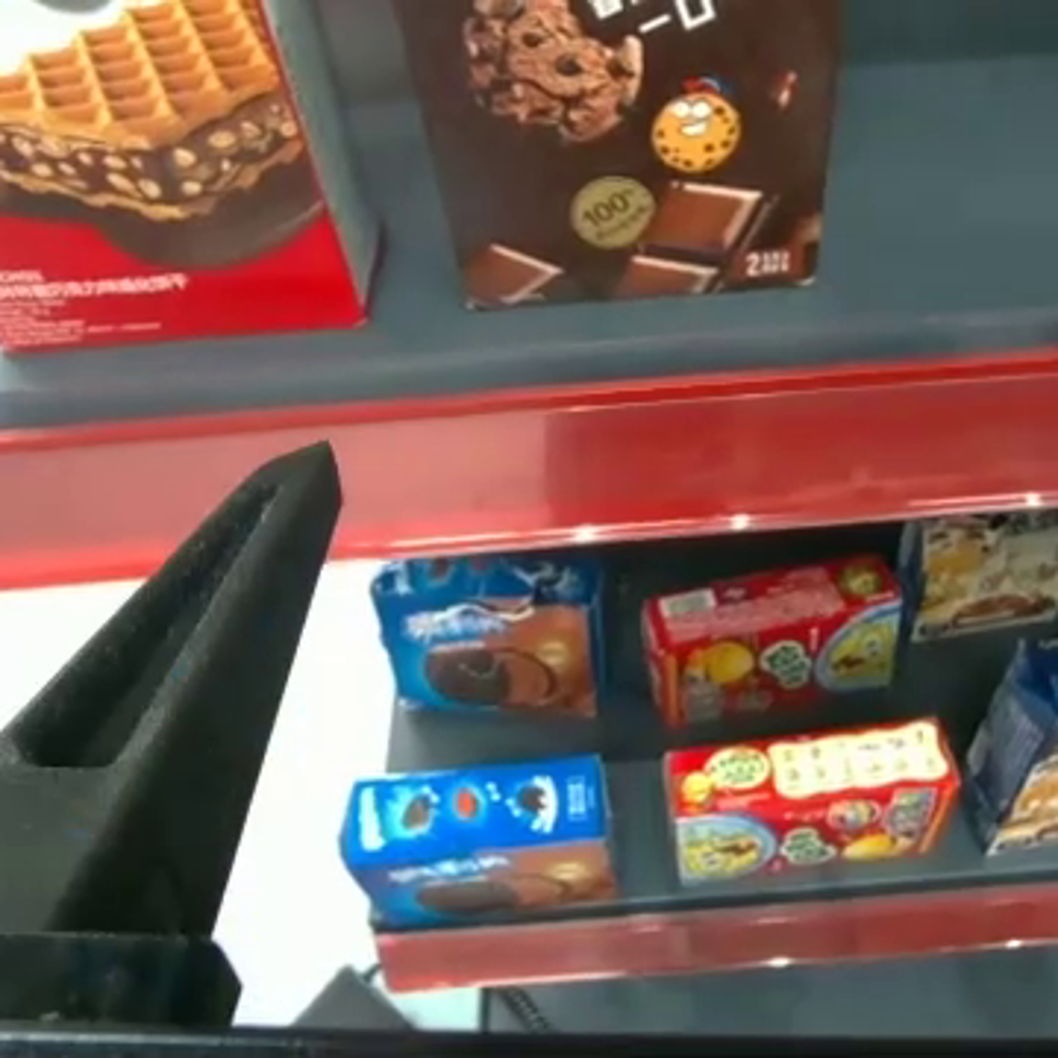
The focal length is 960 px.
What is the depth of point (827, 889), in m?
0.488
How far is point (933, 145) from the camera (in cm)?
27.2
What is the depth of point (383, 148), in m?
0.265
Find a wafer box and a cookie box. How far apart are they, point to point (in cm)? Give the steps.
Wafer box: pixel (92, 148), depth ≈ 18.4 cm
Cookie box: pixel (621, 133), depth ≈ 19.1 cm
Gap across the image ≈ 10.3 cm
Depth gap = 19.1 - 18.4 = 0.7 cm
Distance = √(gap across the image² + depth gap²) = √(10.3² + 0.7²) = 10.3 cm
